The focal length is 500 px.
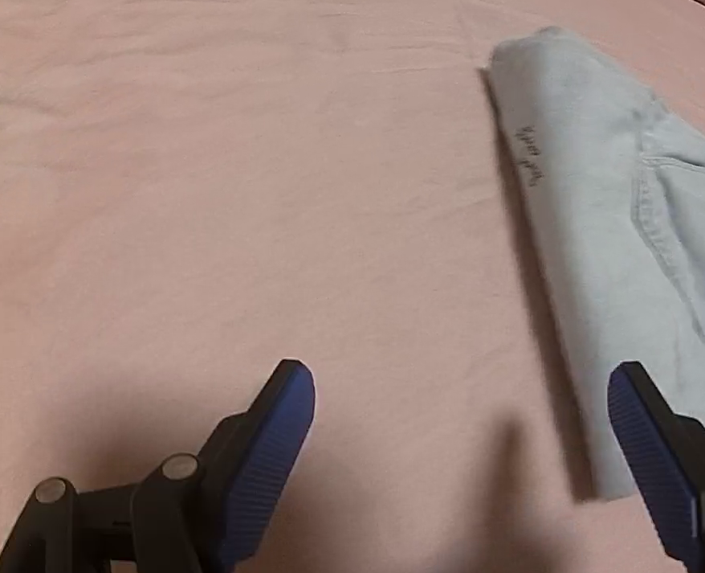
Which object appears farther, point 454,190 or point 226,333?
point 454,190

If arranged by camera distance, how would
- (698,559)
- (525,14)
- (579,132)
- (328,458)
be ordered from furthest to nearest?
(525,14) > (579,132) > (328,458) > (698,559)

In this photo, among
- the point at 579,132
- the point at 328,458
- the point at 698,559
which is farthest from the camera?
the point at 579,132

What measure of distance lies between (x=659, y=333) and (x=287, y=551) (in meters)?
0.143

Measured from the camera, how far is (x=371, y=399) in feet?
0.514

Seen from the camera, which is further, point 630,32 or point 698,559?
point 630,32

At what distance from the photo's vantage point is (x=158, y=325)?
0.501 ft

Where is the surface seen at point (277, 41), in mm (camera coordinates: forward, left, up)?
(239, 45, 126)

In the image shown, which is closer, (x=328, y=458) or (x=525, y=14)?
(x=328, y=458)

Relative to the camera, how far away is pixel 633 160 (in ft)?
0.616

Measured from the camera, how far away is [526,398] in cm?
16.6

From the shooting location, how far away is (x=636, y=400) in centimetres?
8.9

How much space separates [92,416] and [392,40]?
24.0 cm

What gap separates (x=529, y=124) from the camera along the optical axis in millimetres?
201

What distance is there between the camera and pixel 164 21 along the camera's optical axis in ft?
0.752

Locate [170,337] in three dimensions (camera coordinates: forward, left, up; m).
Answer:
(0.152, 0.059, -0.017)

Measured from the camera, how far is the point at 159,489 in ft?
0.251

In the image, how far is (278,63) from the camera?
230 millimetres

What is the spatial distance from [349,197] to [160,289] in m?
0.083

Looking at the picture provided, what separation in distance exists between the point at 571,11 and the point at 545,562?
0.401 meters

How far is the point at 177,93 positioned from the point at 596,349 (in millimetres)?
203

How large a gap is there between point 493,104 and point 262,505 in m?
0.233

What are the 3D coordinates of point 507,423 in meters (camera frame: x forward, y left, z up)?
(0.160, -0.051, -0.048)
